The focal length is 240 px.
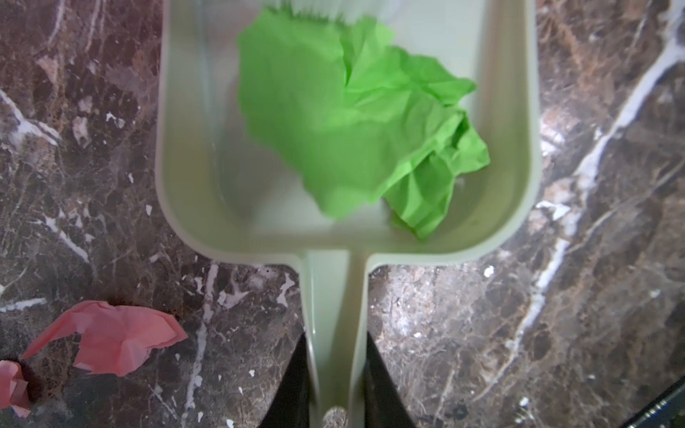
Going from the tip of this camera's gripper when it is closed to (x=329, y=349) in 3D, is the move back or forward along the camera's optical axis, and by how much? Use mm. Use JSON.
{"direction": "back", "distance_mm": 20}

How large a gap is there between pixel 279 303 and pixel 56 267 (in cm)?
16.4

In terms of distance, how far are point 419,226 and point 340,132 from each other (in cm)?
4.8

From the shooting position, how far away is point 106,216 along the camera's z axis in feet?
0.498

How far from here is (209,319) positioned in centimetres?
15.3

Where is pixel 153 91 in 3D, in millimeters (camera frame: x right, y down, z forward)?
(-100, -59, 132)

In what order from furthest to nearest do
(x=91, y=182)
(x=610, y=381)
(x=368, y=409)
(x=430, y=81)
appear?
(x=91, y=182)
(x=610, y=381)
(x=430, y=81)
(x=368, y=409)

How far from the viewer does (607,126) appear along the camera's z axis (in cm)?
10.1

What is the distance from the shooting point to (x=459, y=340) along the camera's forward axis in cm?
12.8

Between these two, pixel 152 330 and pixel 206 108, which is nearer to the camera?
pixel 206 108

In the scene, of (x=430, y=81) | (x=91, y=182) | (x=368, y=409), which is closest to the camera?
(x=368, y=409)

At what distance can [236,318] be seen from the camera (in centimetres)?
15.0

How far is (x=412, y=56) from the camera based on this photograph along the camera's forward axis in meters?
0.095

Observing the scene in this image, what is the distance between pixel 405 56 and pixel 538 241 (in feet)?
0.329

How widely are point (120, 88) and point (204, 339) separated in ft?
0.488

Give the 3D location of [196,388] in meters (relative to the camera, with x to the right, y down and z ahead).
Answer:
(-0.095, 0.116, 0.165)

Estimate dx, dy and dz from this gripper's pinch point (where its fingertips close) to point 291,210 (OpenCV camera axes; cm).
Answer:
(-1.8, -5.0, 0.7)

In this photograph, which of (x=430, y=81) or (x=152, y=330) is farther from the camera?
(x=152, y=330)

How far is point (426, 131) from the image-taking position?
93mm

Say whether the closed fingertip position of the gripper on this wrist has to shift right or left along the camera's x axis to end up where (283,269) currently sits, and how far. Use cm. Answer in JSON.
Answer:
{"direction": "left", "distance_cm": 2.9}

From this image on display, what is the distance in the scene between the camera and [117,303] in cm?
16.3

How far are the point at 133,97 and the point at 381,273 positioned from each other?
165 millimetres

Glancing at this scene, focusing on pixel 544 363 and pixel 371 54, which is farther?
pixel 544 363

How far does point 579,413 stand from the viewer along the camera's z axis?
0.409 ft

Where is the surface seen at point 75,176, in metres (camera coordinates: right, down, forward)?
(-0.163, -0.018, 0.151)

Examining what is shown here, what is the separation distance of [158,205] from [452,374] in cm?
19.2

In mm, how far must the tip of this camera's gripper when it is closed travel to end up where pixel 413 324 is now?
57
